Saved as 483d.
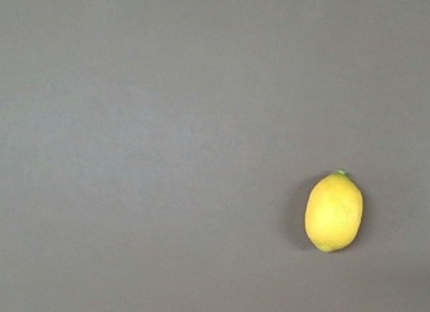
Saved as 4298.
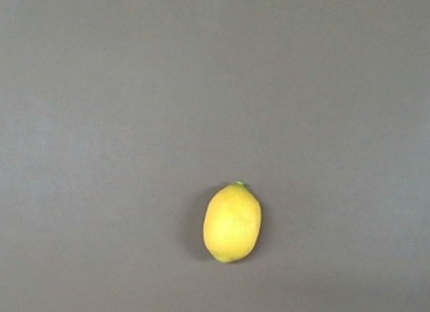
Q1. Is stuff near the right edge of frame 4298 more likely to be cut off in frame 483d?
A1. yes

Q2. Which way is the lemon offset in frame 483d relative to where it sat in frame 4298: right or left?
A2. right

